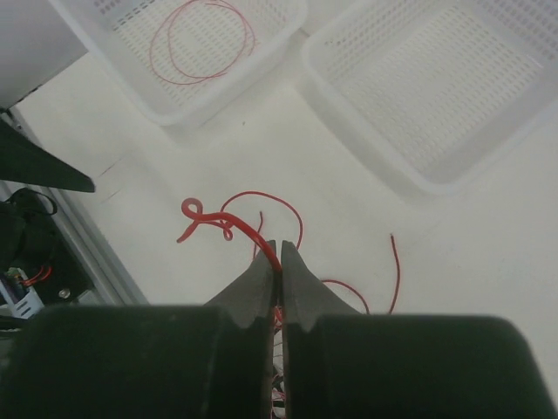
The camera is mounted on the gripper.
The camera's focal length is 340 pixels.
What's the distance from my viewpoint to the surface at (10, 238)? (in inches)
15.7
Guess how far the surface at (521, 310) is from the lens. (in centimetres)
43.7
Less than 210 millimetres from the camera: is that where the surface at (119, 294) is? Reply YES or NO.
NO
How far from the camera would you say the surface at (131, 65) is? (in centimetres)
55.4
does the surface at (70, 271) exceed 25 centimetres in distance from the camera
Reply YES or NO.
YES
